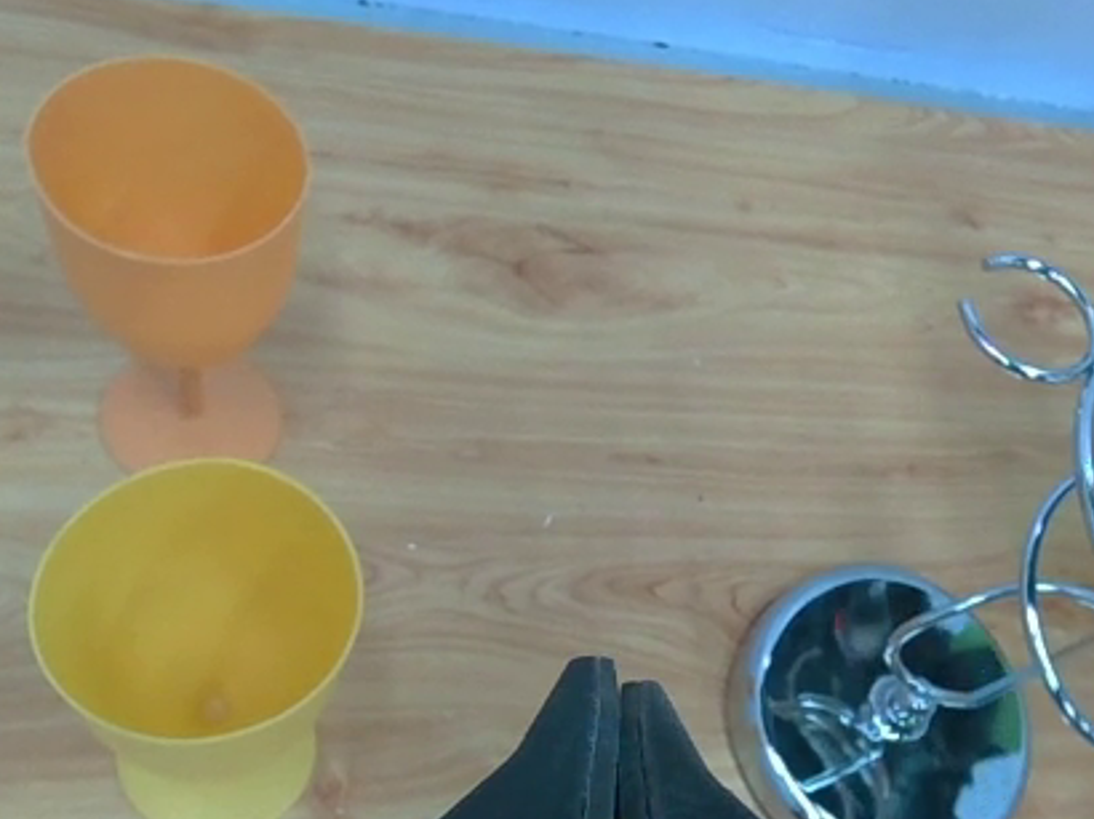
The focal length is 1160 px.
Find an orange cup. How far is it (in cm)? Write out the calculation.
Location: (164, 142)
Edge pixels: (73, 290), (300, 228)
Apparent size = √((300 - 73)² + (290 - 228)²) = 235 px
True size ≈ 7.5 cm
Depth = focal length · true size / apparent size = 1160 · 7.5 / 235 = 37.0 cm
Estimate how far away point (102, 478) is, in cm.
47.9
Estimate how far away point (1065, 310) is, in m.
0.69
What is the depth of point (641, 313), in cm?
59.4
